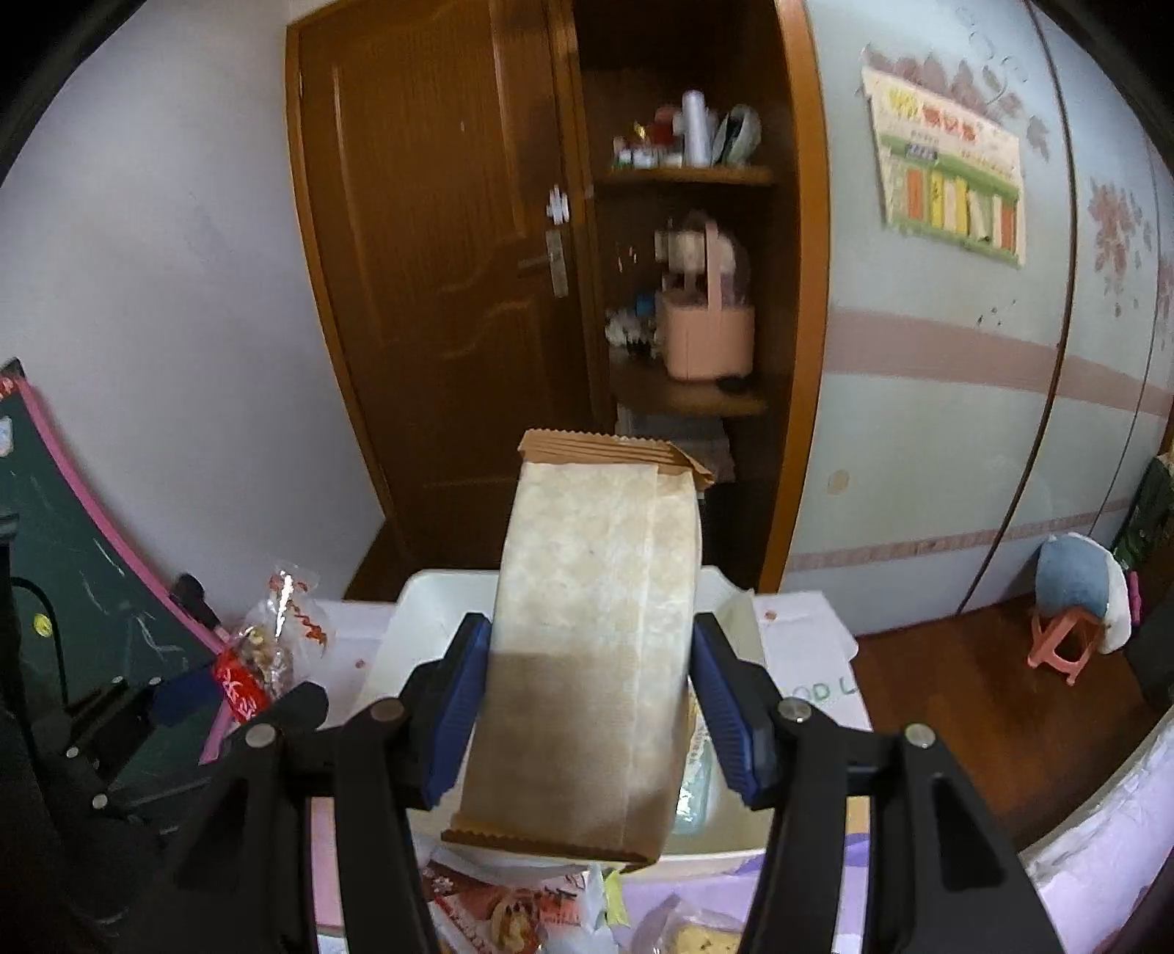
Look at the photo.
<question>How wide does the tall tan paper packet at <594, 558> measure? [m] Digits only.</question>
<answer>0.052</answer>
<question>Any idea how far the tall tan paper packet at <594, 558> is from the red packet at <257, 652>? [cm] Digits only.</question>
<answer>13.3</answer>
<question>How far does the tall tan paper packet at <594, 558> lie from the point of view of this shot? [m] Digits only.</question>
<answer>0.120</answer>
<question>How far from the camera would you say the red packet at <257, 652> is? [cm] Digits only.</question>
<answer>12.8</answer>
